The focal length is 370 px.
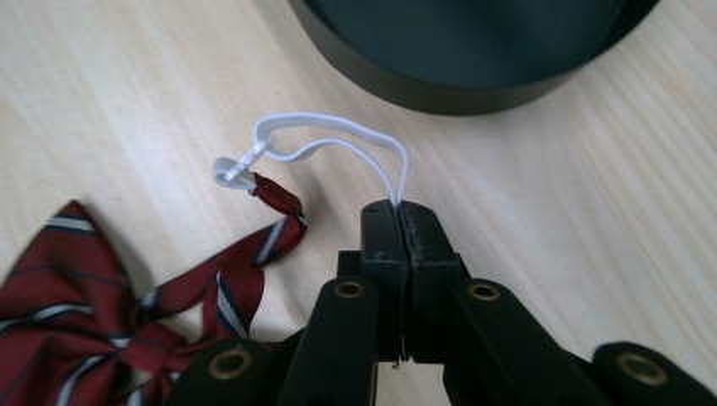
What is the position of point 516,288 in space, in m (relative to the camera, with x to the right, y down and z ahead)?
(0.065, 0.035, 0.149)

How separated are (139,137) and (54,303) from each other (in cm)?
7.2

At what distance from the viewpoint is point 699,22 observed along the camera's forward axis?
16.0 centimetres

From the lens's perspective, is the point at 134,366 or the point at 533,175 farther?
the point at 533,175

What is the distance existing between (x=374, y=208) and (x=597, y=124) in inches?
4.51

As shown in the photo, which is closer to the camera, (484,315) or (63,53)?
(484,315)

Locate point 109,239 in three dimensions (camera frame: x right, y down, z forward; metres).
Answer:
(-0.102, 0.015, 0.150)

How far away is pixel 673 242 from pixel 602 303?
0.131 feet

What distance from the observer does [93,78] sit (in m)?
0.157

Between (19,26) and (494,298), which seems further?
(19,26)

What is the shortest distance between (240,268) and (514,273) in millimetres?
109

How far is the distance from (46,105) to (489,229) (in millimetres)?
194

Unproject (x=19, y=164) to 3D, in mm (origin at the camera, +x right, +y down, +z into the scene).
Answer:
(-142, -16, 153)

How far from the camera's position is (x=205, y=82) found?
15.7 cm

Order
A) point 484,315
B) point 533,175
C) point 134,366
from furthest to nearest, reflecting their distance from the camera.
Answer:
point 533,175, point 134,366, point 484,315

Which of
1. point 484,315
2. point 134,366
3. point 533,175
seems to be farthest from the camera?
point 533,175

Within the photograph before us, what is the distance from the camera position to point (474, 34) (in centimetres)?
15.8

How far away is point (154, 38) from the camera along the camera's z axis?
0.521 feet

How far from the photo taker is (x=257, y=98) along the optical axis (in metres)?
0.157

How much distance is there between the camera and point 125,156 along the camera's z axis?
0.505 feet

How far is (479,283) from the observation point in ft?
0.237

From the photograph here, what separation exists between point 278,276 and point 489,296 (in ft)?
0.324

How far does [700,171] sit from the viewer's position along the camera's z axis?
154 mm
